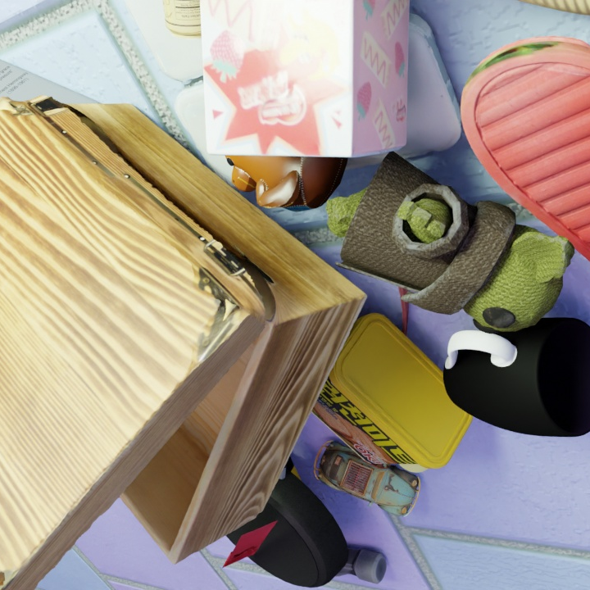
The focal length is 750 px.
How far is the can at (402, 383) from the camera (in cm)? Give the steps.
Endpoints: (338, 354), (450, 459)
Actual span ~ 13.2 cm
Span in the image = sqrt((450 - 338)**2 + (459 - 354)**2) = 154 px
Distance = focal length * actual span / span in the image = 750 * 13.2 / 154 = 64.3 cm
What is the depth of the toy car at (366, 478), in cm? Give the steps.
Endpoints: (316, 455), (416, 500)
Actual span ~ 11.2 cm
Span in the image = sqrt((416 - 316)**2 + (500 - 455)**2) = 110 px
Distance = focal length * actual span / span in the image = 750 * 11.2 / 110 = 76.4 cm
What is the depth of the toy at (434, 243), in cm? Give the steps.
Endpoints: (328, 202), (552, 308)
Actual span ~ 15.9 cm
Span in the image = sqrt((552 - 328)**2 + (308 - 202)**2) = 248 px
Distance = focal length * actual span / span in the image = 750 * 15.9 / 248 = 48.1 cm
